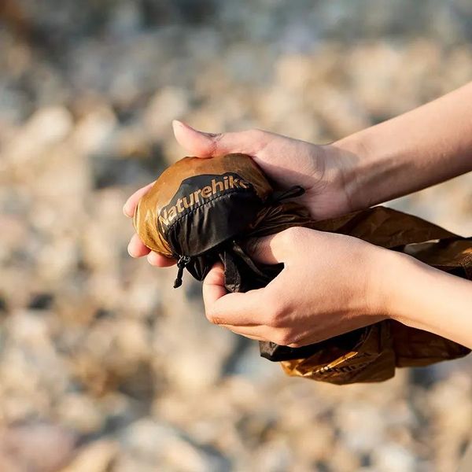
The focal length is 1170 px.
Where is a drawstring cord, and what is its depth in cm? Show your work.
Pixel: (180, 270)
Edge pixels: (175, 288), (185, 256)
Size in pixels = √((185 − 175)² + (288 − 256)²) = 34 px
True size ≈ 2.3 cm
Depth = focal length × true size / size in pixels = 1170 × 2.3 / 34 = 79.1 cm
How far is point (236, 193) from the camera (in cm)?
78.5
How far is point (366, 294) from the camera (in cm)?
76.1
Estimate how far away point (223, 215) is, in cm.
78.4
